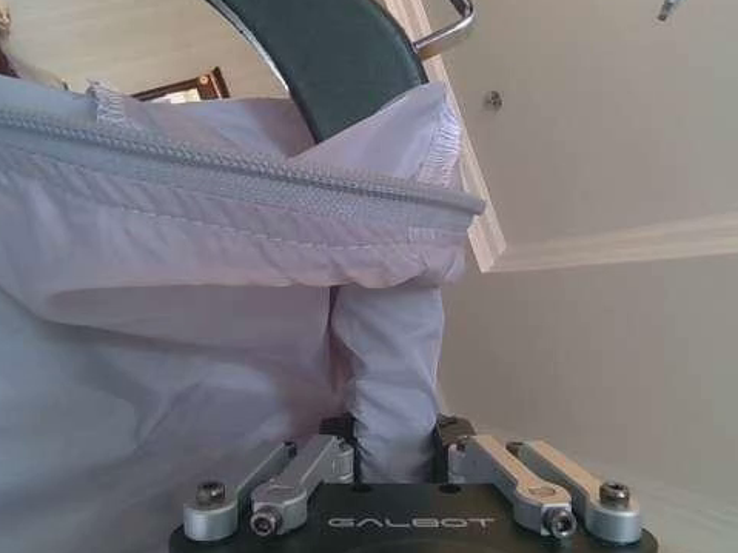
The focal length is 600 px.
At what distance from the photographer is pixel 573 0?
2.09m

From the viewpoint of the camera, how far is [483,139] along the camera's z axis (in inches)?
110.70

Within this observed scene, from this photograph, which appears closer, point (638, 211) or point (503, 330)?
point (638, 211)

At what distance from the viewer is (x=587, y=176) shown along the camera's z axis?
233.6 cm

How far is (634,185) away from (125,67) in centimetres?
269.5

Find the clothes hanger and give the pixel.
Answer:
(278, 11)

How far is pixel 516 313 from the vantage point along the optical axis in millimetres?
2862

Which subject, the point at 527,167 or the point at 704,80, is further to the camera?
the point at 527,167

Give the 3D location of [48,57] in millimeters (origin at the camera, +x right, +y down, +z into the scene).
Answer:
(-1696, -1159, 3176)

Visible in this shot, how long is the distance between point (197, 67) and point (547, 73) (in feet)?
6.80

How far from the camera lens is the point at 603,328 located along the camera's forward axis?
7.815 ft

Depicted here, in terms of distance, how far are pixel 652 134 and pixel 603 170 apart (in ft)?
0.86

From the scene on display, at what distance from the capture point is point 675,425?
2.23m

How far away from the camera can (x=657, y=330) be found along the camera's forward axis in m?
2.13

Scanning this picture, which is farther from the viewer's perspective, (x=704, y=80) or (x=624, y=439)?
(x=624, y=439)

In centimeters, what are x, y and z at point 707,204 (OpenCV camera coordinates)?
(108.4, -23.2, 194.0)

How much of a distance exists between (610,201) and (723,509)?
118.7 centimetres

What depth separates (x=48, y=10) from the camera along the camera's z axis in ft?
10.46
